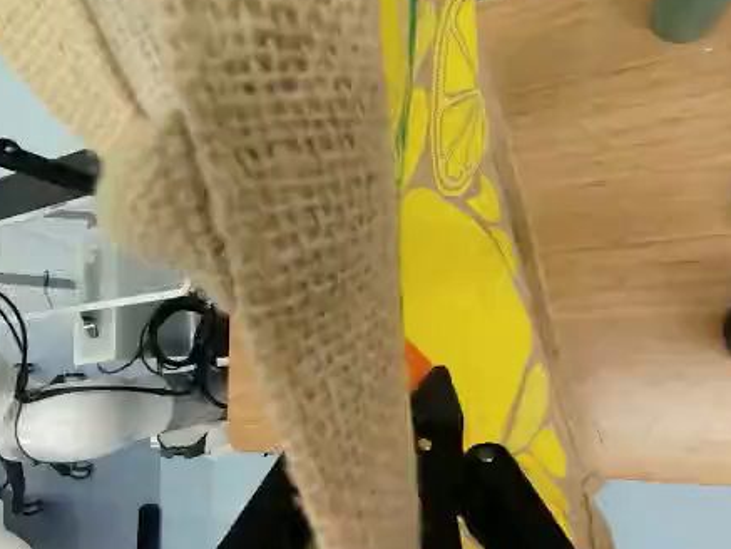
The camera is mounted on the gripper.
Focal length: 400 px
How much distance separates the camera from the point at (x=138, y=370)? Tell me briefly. Somewhere near 87.9cm.
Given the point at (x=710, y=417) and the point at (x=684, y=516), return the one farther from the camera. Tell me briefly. The point at (x=684, y=516), by depth.
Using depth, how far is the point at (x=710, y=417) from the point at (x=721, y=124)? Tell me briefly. Roughly 30.7cm in a straight line.
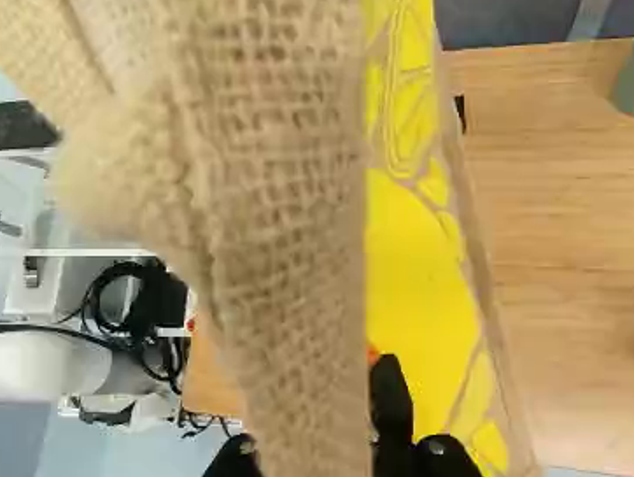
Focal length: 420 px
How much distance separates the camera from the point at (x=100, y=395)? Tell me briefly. Somewhere near 84.4cm.
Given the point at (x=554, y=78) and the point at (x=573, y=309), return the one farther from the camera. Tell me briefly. The point at (x=554, y=78), by depth.
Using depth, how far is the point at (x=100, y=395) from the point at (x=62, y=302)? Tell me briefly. Roughly 20.8cm in a straight line.
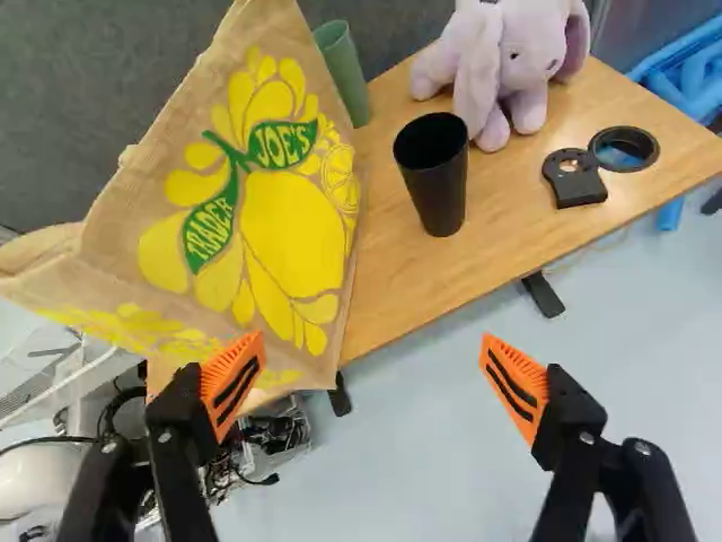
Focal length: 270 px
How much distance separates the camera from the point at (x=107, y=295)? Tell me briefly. Somewhere near 18.8cm.
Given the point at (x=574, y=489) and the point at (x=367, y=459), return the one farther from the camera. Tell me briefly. The point at (x=367, y=459), by depth.
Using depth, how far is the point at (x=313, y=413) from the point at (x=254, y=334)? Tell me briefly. Roughly 104.8cm in a straight line.
